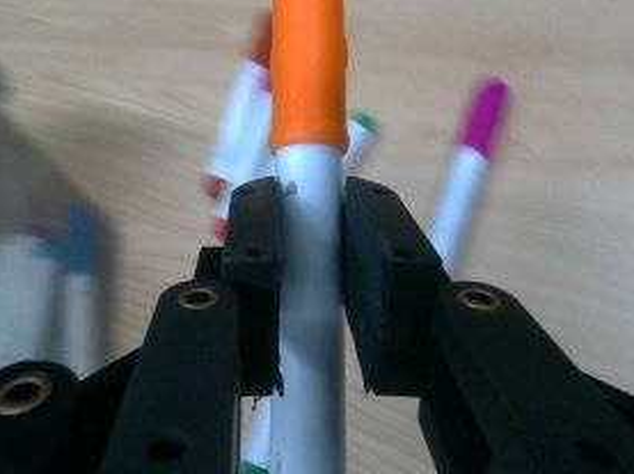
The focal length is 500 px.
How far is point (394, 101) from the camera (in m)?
0.281
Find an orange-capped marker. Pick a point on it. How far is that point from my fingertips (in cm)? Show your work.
Where the fingertips would meet: pixel (299, 227), depth ≈ 11.2 cm
Orange-capped marker: pixel (307, 51), depth ≈ 10.4 cm
Forward = object depth − fingertip depth = 10.4 − 11.2 = -0.8 cm
Right of the fingertips ≈ 0.1 cm
Down from the fingertips ≈ -3.7 cm
Total distance = √(forward² + right² + down²) = √((-0.8)² + 0.1² + (-3.7)²) = 3.8 cm
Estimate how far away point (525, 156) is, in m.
0.242
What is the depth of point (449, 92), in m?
0.272
